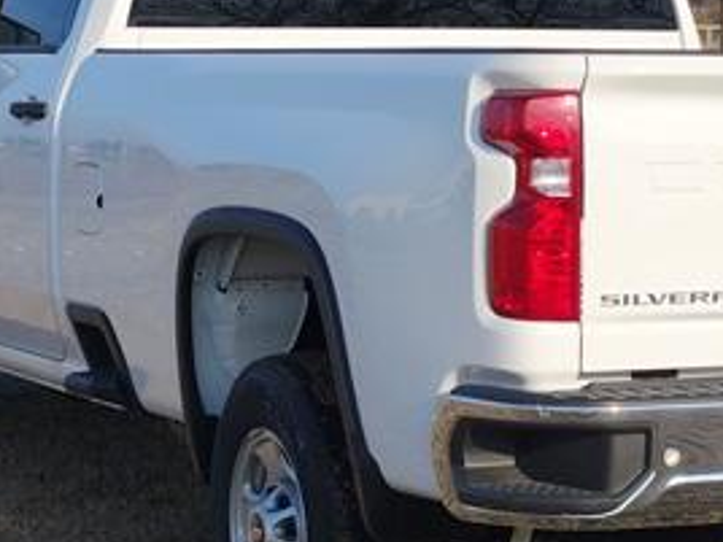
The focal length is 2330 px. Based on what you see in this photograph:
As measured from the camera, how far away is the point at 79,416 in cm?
945

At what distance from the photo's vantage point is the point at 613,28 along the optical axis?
285 inches

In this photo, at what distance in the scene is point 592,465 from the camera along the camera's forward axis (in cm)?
464

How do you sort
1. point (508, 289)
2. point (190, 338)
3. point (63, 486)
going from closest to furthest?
point (508, 289), point (190, 338), point (63, 486)

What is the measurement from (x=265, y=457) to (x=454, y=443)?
975mm

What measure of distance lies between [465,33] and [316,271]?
1.88 m

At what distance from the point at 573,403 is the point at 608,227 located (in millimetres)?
359

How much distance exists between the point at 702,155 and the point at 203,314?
175cm

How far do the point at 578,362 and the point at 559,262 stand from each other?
0.21 m

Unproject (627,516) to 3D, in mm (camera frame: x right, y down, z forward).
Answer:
(537, 497, 4687)

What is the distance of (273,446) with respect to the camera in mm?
5590

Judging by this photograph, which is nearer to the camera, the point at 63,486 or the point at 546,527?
the point at 546,527

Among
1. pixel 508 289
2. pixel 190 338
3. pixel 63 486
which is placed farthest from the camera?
pixel 63 486

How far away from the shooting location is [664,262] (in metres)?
4.70

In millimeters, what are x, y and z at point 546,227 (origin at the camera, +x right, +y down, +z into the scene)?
(367, -86, 4626)

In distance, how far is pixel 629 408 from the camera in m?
4.62

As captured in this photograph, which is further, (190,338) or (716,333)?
(190,338)

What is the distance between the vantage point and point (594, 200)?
463 centimetres

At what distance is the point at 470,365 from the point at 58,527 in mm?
2958

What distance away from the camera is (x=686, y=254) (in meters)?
4.71

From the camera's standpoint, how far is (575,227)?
463 centimetres

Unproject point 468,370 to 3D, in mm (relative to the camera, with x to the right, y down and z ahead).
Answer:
(218, 204, 4767)
